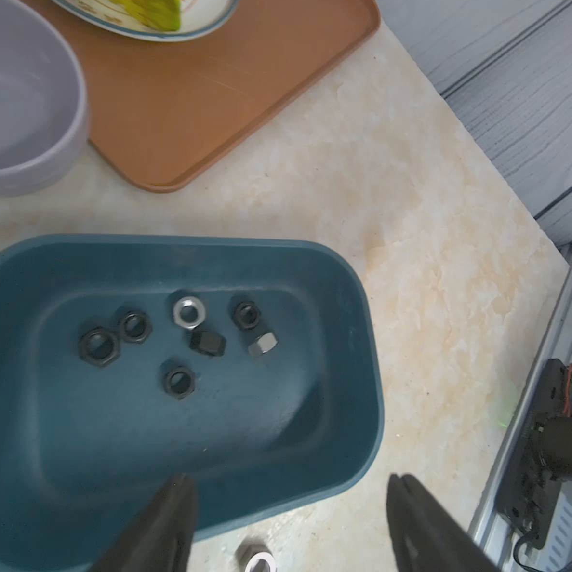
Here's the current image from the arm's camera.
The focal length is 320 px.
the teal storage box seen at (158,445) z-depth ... 22.9 centimeters
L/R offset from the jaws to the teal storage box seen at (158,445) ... left: 8.7 centimeters
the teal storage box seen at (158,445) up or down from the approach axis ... down
